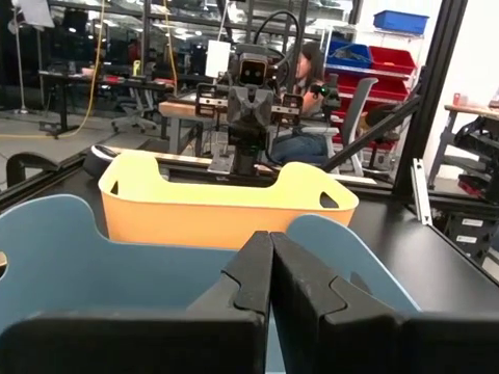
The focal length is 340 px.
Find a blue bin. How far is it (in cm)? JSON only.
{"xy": [396, 21], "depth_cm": 329.7}
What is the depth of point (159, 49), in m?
3.543
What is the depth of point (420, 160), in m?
0.790
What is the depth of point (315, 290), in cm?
6.7
